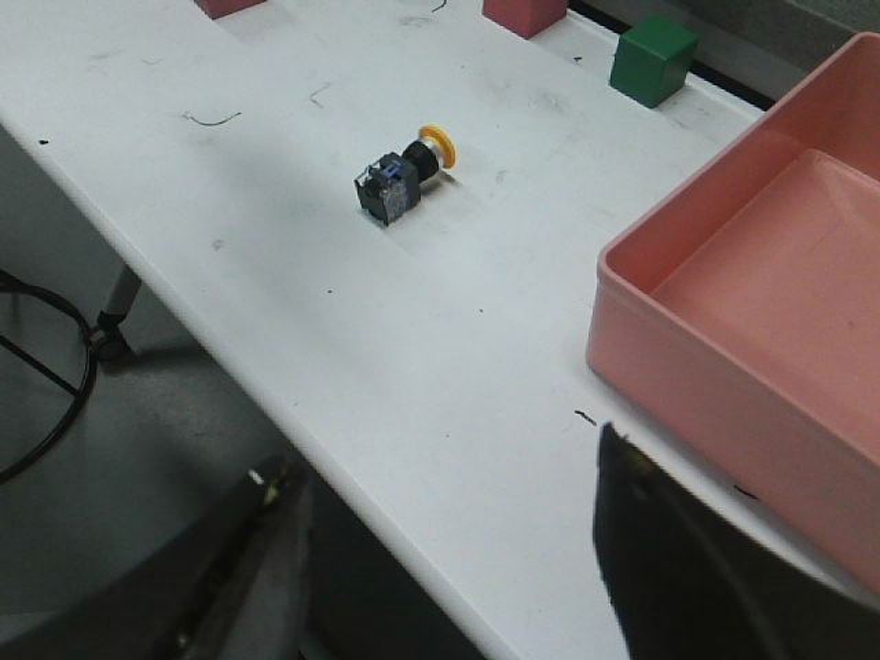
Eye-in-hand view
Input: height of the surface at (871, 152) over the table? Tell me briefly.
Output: It's 29 mm up.
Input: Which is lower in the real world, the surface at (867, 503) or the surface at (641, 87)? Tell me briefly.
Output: It's the surface at (641, 87).
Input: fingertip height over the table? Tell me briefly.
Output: The drop is 267 mm.
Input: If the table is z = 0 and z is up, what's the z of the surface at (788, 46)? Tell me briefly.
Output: Its height is 64 mm.
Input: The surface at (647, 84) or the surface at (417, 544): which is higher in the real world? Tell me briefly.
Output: The surface at (647, 84) is higher.
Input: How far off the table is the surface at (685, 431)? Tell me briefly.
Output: It's 16 mm up.
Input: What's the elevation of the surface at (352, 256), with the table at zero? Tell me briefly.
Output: It's 0 mm up.
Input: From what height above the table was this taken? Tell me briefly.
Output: It's 381 mm up.
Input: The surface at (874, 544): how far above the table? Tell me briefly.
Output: It's 44 mm up.
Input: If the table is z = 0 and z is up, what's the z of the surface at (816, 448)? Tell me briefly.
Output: Its height is 83 mm.
